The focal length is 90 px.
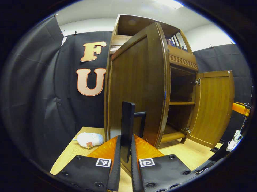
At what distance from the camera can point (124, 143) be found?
0.372 feet

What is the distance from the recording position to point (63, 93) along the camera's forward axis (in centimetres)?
74.5

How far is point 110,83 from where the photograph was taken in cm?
34.6

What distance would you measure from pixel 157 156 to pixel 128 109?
0.251ft

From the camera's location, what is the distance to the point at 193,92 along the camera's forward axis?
0.470 m

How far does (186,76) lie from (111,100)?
583 millimetres

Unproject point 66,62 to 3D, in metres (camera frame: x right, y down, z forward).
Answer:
(-0.718, -0.452, 0.727)

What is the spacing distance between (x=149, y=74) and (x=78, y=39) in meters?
1.209

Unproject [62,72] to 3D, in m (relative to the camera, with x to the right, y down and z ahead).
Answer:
(-0.735, -0.314, 0.717)

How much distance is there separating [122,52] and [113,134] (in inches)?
14.16

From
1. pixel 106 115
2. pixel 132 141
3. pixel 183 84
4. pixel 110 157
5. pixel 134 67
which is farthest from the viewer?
pixel 183 84

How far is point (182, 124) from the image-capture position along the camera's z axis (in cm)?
54.7

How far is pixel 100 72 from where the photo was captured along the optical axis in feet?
2.595

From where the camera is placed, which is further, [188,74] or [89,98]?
[89,98]

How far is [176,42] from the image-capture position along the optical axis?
58.2cm

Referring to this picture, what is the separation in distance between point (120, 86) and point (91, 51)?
0.828 m

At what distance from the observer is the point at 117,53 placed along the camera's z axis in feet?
0.928

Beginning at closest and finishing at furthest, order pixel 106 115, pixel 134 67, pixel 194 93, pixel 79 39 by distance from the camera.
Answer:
pixel 134 67 → pixel 106 115 → pixel 194 93 → pixel 79 39

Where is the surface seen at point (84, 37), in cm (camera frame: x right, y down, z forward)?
(-55.4, -86.3, 74.5)

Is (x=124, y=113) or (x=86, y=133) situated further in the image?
(x=86, y=133)

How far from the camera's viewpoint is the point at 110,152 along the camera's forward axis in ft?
0.257

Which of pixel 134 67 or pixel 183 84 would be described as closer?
pixel 134 67

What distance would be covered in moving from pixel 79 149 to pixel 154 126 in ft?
1.792
